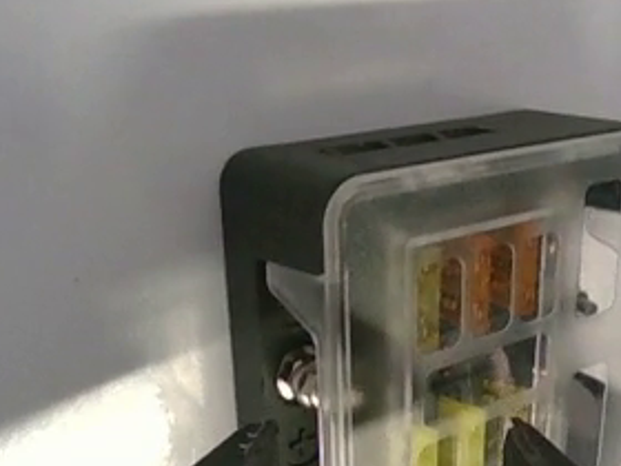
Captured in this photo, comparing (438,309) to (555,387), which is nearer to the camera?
(438,309)

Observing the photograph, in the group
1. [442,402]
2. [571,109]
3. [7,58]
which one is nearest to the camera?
[7,58]

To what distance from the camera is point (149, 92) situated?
0.15m

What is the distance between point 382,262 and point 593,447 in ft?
0.26

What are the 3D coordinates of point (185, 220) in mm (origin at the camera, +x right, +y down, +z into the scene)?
(-23, -2, 163)

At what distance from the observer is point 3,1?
5.46 inches

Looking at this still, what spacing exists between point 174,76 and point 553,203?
7.5 cm

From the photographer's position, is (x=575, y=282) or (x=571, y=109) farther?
(x=571, y=109)

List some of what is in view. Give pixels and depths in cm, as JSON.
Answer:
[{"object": "fuse box", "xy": [444, 360], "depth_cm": 15.9}]

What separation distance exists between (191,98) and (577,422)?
10.6 centimetres

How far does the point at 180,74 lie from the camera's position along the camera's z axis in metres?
0.16

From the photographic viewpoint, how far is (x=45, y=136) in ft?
0.48

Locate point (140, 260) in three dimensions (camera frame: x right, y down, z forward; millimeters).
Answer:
(-30, 5, 160)

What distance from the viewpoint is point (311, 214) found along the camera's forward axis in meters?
0.14

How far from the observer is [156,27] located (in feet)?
0.50

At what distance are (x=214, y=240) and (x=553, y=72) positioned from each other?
0.10m

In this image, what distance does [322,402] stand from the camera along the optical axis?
14.6 centimetres

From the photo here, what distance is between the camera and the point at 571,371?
0.18m
